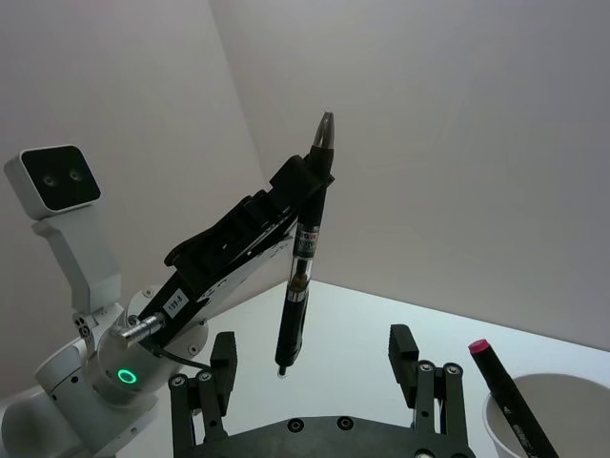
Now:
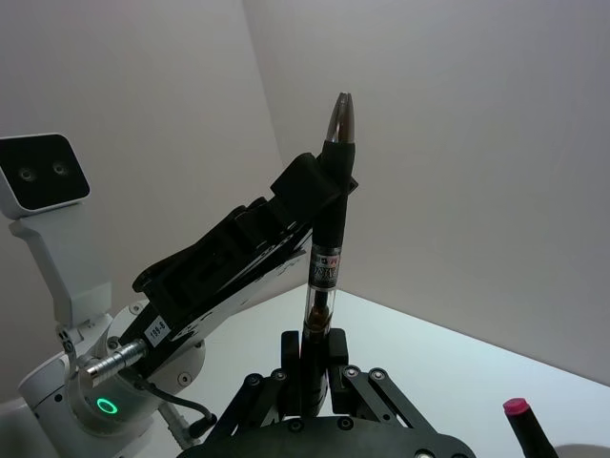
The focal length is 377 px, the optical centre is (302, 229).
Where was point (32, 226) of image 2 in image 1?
[55, 225]
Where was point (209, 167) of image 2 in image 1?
[189, 173]
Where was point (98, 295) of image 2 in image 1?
[112, 284]
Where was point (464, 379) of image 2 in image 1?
[437, 351]
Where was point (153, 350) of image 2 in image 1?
[171, 321]
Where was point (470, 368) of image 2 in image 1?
[442, 342]
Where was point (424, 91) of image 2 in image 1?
[387, 93]
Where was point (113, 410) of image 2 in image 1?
[133, 380]
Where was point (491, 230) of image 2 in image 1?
[453, 216]
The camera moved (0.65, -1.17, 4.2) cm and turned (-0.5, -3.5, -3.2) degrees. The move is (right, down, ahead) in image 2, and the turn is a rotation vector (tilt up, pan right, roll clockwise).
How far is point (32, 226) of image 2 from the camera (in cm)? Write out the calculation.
Match in image 1: (55, 225)
Lens distortion: small
Without the rotation = (55, 225) rotated by (0.5, 3.5, 3.2) degrees = (87, 209)
Disparity in x = 87 − 32 = 55 px
Pixels from centre = 87 − 302 = -215 px
Depth = (focal length × move right − pixels from centre × move ahead) ÷ disparity = (377 × 0.65 − (-215) × 4.2) ÷ 55 = (245.05 − (-903)) ÷ 55 = 1148.05 ÷ 55 = 20.9 cm
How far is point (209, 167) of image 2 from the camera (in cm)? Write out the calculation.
Match in image 1: (189, 173)
Lens distortion: small
Without the rotation = (189, 173) rotated by (0.5, 3.5, 3.2) degrees = (217, 165)
Disparity in x = 217 − 209 = 8 px, too small to triangulate
Depth ≈ 73.0 cm
